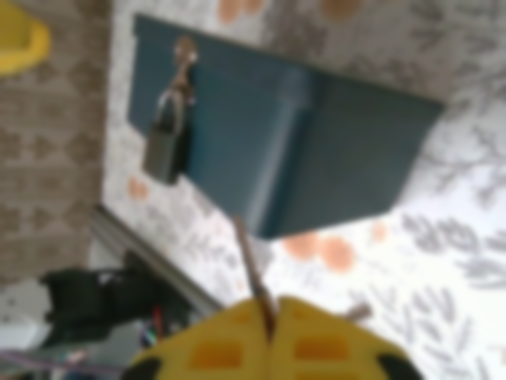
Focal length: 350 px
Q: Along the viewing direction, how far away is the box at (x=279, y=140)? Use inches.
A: 5.3 inches
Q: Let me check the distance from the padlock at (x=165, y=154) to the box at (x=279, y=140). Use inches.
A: 2.9 inches
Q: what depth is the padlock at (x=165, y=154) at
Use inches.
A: 7.2 inches
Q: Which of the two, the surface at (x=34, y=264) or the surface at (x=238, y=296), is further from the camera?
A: the surface at (x=34, y=264)
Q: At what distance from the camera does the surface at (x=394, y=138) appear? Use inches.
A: 7.1 inches
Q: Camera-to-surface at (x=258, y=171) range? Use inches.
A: 5.7 inches
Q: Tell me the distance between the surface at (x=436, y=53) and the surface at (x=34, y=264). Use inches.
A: 30.6 inches
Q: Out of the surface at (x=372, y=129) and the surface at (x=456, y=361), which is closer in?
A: the surface at (x=372, y=129)
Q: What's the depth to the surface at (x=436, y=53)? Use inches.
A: 8.1 inches
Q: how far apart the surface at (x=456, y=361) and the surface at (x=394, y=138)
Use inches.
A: 5.6 inches
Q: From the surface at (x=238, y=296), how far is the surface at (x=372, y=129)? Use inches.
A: 10.1 inches
